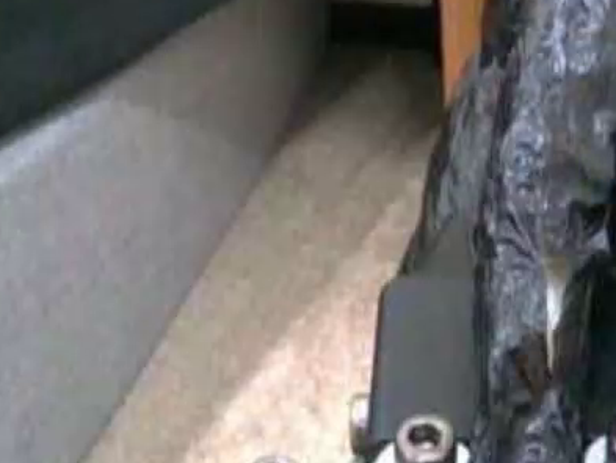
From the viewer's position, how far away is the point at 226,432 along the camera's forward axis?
0.54 metres

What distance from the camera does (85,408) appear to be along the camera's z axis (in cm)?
53.5

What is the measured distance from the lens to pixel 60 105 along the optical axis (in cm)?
48.6

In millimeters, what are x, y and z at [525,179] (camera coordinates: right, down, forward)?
(29, -5, 100)

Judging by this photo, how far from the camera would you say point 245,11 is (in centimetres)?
75.7

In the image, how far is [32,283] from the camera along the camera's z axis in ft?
1.55

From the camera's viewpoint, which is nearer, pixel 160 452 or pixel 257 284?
pixel 160 452

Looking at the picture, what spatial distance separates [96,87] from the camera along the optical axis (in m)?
0.51

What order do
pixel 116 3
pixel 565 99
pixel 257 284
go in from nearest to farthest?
pixel 565 99 → pixel 116 3 → pixel 257 284

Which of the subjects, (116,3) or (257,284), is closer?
(116,3)

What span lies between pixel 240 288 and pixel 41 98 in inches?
9.91

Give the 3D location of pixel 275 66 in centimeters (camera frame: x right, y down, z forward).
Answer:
(-3.2, -13.4, 85.2)

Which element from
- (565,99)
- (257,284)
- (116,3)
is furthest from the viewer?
(257,284)

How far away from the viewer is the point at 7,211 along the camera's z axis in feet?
1.48

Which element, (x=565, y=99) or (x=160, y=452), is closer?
(x=565, y=99)

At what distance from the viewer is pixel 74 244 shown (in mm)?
509

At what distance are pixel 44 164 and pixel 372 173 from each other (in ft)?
1.30

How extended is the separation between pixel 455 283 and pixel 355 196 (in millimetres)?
654

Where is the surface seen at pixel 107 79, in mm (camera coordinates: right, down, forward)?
(-127, -74, 523)

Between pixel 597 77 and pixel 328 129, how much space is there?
0.80 meters

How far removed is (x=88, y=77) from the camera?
49.1 centimetres

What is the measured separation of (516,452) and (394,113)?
2.767ft
